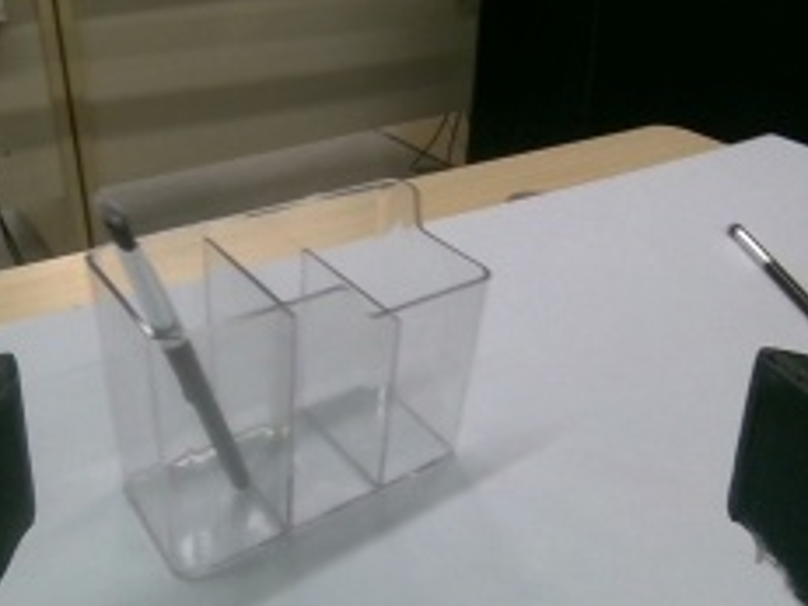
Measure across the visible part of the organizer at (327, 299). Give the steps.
Real size ≈ 11.1 cm
Edges: (266, 211), (336, 504)
Size in pixels = √((336 - 266)² + (504 - 211)²) = 301 px
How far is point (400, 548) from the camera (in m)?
0.275
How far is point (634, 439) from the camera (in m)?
0.326
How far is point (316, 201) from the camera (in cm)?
28.4
